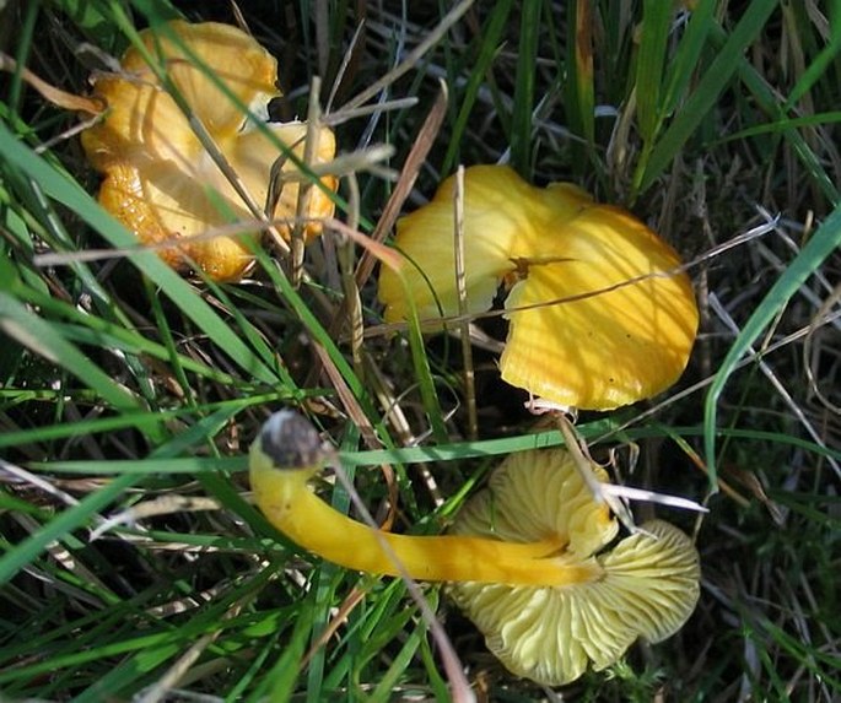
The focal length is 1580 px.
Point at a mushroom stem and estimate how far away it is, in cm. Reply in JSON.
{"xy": [406, 549], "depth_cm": 21.2}
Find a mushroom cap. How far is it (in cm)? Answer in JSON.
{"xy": [556, 286], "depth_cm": 22.9}
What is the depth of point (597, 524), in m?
0.231
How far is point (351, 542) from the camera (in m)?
0.200
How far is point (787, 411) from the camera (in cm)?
26.0
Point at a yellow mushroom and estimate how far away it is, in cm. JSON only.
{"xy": [503, 555], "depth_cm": 22.3}
